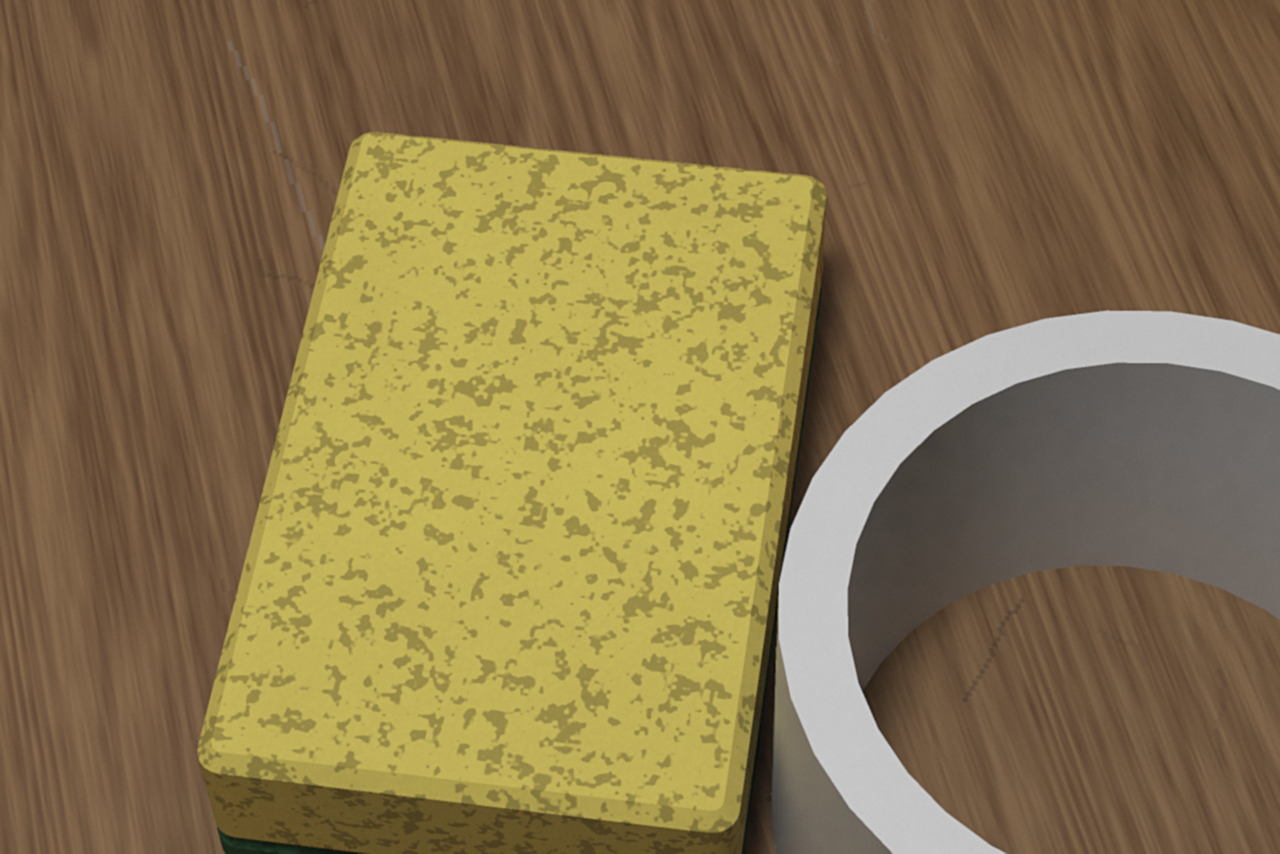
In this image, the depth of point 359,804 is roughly 400 mm.
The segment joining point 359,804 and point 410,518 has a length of 40 mm.
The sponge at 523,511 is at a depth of 418 mm.
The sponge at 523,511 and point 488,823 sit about 43 mm from each other.
